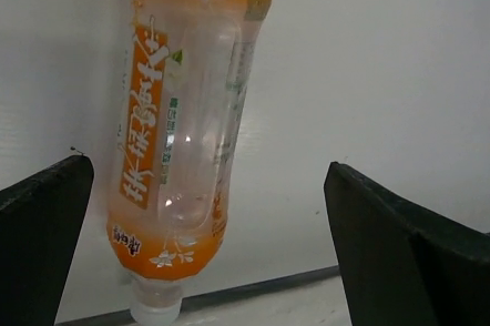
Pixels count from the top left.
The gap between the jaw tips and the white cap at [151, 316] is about 15.0 cm.
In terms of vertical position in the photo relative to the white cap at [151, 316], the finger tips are further up.
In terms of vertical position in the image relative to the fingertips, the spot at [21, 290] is further down.
